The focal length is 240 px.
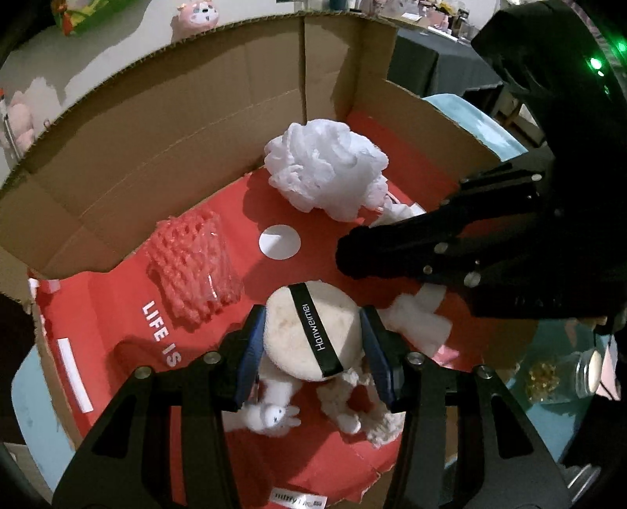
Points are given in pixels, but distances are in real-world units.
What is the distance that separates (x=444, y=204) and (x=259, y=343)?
126 millimetres

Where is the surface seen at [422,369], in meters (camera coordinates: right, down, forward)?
(0.037, 0.040, 0.068)

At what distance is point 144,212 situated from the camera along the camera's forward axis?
0.526 ft

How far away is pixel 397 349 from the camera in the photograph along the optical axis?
8.2 cm

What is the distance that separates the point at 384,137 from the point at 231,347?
0.229m

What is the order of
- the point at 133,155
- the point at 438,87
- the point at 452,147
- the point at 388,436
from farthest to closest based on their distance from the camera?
1. the point at 438,87
2. the point at 452,147
3. the point at 133,155
4. the point at 388,436

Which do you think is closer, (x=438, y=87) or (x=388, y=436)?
(x=388, y=436)

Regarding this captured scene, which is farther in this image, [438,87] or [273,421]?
[438,87]

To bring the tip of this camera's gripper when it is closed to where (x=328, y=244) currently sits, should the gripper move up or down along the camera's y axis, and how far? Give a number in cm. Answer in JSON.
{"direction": "up", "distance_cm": 3.9}

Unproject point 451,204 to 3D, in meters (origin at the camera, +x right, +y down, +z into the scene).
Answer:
(0.083, -0.027, 0.124)

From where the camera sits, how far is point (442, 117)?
0.517 feet

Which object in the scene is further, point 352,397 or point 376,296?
point 376,296

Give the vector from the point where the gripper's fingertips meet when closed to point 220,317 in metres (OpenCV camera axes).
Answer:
(-0.063, 0.012, 0.026)

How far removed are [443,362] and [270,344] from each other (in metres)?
0.127

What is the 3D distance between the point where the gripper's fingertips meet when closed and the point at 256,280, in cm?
5.6

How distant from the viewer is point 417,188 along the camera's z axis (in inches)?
8.22

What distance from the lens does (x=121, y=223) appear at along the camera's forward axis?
14.9 cm

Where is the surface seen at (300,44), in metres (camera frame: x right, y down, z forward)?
(-0.008, -0.155, 0.133)

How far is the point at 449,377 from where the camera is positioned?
6.7 cm

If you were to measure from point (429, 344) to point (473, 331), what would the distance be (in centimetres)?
5.4

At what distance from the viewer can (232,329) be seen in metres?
0.153

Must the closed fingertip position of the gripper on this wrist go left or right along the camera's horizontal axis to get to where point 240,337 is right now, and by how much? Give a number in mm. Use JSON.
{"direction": "left", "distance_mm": 28}

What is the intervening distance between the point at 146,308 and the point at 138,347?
0.107 ft

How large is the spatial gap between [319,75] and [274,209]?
126 mm

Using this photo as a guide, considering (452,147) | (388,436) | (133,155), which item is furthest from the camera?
(452,147)

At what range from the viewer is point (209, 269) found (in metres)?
0.124

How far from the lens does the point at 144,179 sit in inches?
5.56
